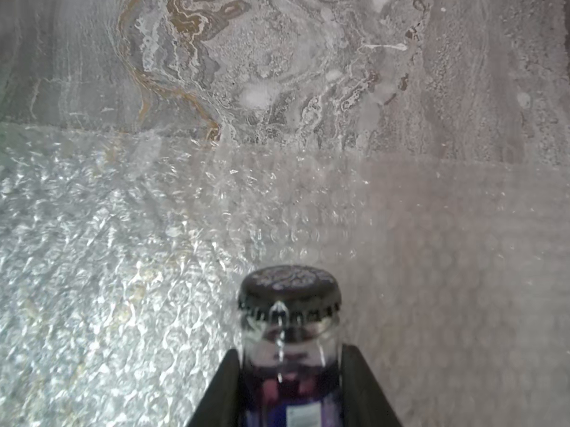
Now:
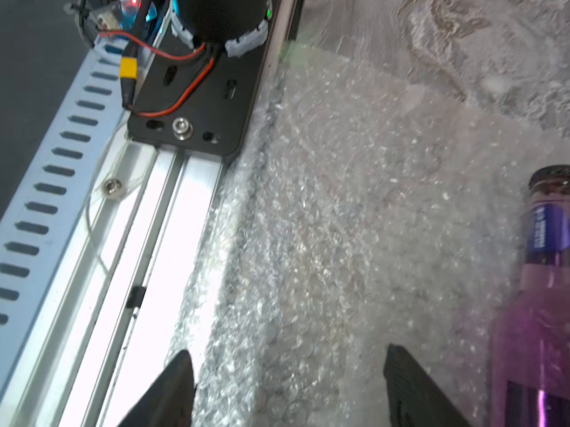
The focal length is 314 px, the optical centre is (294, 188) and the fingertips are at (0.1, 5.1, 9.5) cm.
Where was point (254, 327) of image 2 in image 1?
out of view
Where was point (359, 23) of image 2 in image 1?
[63, 54]
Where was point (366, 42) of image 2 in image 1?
[74, 81]
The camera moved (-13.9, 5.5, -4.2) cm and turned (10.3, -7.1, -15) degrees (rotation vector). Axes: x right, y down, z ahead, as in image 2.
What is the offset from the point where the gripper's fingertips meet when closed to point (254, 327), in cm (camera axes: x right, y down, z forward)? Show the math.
Same point in image 1: out of view, so can't triangulate
Estimated depth: about 16.4 cm
Right of the camera: about -2.1 cm
Down from the camera: about 6.8 cm
From the fingertips = (right, down, depth) - fingertips = (-2.1, 6.8, 16.4) - (0.1, 5.1, 9.5) = (-2.2, 1.7, 6.9) cm
Between the fingers? no
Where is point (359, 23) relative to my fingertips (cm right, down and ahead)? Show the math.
Same point in image 1: (63, 54)
Lens distortion: small
With the camera's turn undone = (63, 54) rotated by (-10.3, 7.1, 15) degrees = (160, 81)
Shift in x = 160 - 359 = -199 px
Pixels from centre = 160 - 294 = -134 px
Depth = (focal length * move right - pixels from centre * move ahead) / shift = (314 * (-13.9) - (-134) * (-4.2)) / (-199) = (-4364.6 - 562.8) / (-199) = -4927.4 / (-199) = 24.8 cm
Right of the camera: about 5.1 cm
Down from the camera: about -12.1 cm
From the fingertips = (right, down, depth) - fingertips = (5.1, -12.1, 24.8) - (0.1, 5.1, 9.5) = (5.0, -17.2, 15.3) cm
Between the fingers? no
